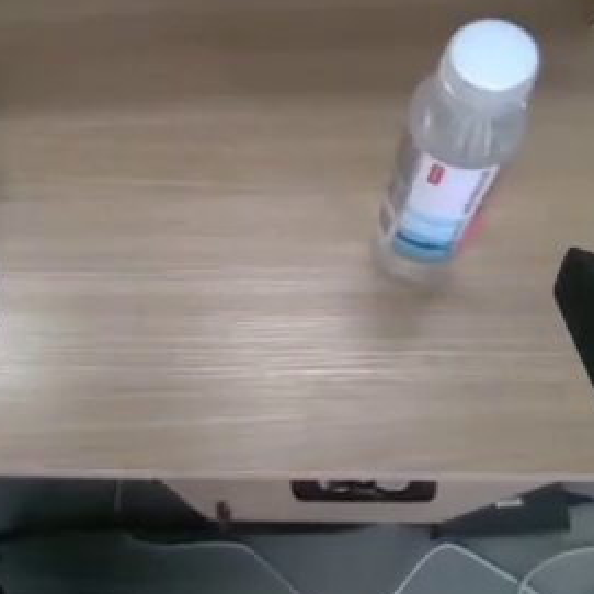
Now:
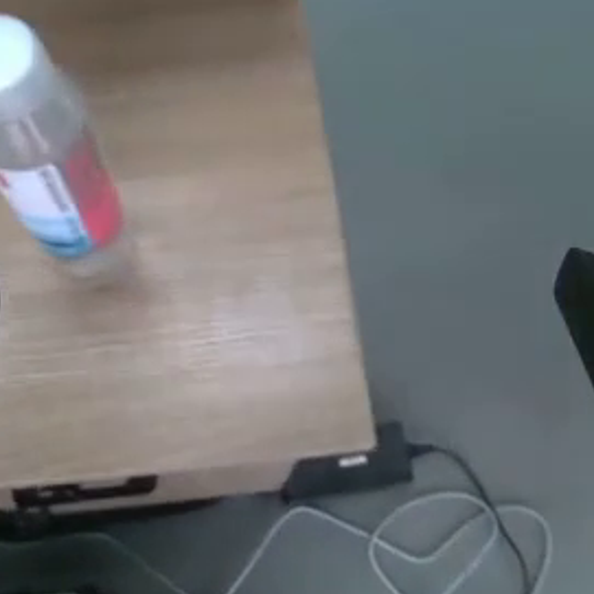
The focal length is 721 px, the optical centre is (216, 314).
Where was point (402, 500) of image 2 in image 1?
[555, 550]
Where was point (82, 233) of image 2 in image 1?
[456, 237]
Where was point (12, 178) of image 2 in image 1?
[450, 175]
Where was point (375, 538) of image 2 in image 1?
[524, 585]
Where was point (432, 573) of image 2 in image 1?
out of view
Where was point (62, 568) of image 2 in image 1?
[204, 574]
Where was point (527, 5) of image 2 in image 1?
out of view
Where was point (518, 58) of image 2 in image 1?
out of view
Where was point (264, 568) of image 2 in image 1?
out of view
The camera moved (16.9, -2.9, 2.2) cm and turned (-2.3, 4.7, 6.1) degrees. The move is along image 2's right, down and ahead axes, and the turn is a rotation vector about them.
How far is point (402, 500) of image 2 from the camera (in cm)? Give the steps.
In image 1: (555, 550)
Lens distortion: small
Without the rotation = (555, 550) rotated by (2.3, -4.7, -6.1) degrees = (502, 478)
Disparity in x = 502 - 402 = 100 px
Pixels from centre = 502 - 216 = 286 px
Depth = (focal length · move right - pixels from centre · move ahead) / disparity = (721 · 16.9 - 286 · 2.2) / 100 = (12184.9 - 629.2) / 100 = 11555.7 / 100 = 115.6 cm
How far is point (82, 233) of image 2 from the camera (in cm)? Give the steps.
In image 1: (456, 237)
Lens distortion: small
Without the rotation = (456, 237) rotated by (2.3, -4.7, -6.1) degrees = (382, 188)
Disparity in x = 382 - 82 = 300 px
Pixels from centre = 382 - 216 = 166 px
Depth = (focal length · move right - pixels from centre · move ahead) / disparity = (721 · 16.9 - 166 · 2.2) / 300 = (12184.9 - 365.2) / 300 = 11819.7 / 300 = 39.4 cm
